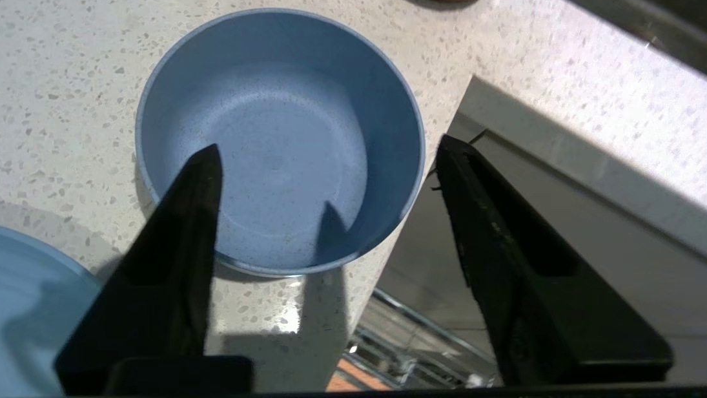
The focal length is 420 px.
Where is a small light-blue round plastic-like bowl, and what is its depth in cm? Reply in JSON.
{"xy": [279, 139], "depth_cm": 22.8}
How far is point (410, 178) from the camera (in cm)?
19.2
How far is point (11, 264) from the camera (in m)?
0.179
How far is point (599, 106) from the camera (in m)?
0.281
